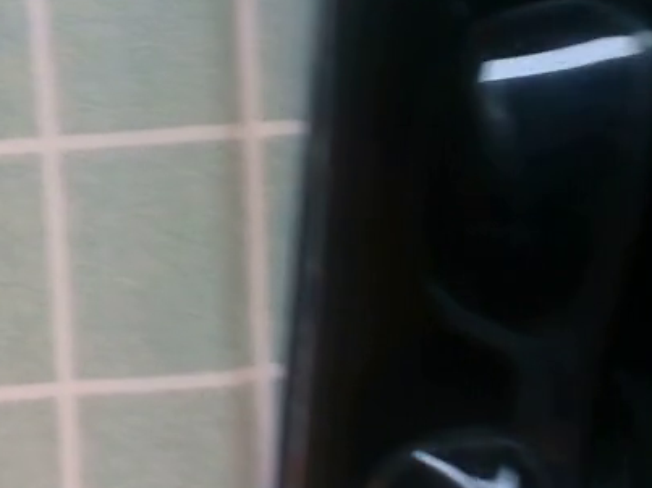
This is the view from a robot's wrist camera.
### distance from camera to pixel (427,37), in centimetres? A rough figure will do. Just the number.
16

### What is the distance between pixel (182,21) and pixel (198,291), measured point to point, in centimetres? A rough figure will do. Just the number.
6

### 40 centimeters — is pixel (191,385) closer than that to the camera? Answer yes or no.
yes

